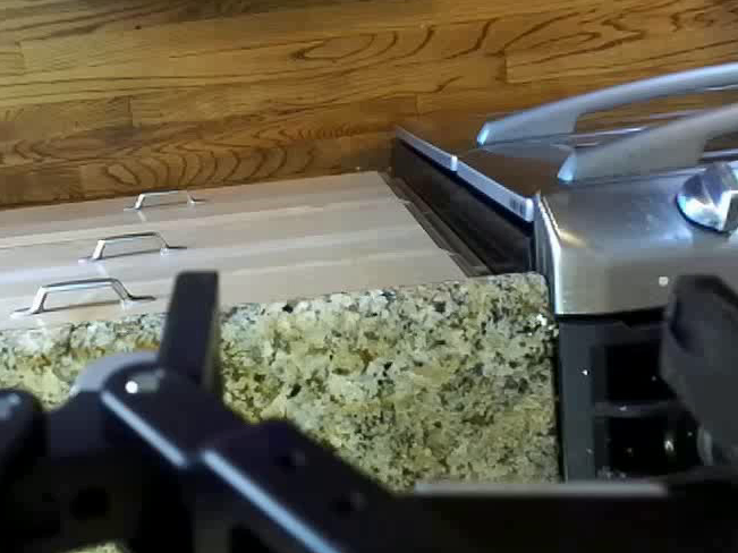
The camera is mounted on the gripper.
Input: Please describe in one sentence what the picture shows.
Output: The picture shows a kitchen viewed from above, with a speckled stone counter over pale drawers, a stainless steel stove to the right, a wooden floor, and dark gripper parts in the foreground.
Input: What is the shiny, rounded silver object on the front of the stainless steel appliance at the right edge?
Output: A control knob
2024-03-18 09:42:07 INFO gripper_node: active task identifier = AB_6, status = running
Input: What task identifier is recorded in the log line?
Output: The recorded task identifier is AB_6.
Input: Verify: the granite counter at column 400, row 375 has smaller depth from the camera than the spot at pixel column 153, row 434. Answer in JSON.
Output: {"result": false}
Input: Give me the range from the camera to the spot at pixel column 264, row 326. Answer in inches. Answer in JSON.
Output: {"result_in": 25.2}
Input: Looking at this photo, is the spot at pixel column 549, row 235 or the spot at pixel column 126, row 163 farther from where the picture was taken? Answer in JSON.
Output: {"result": "spot at pixel column 126, row 163"}
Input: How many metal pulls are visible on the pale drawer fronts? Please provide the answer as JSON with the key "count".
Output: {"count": 3}
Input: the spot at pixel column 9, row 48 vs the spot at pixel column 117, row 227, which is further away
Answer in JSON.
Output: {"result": "spot at pixel column 9, row 48"}
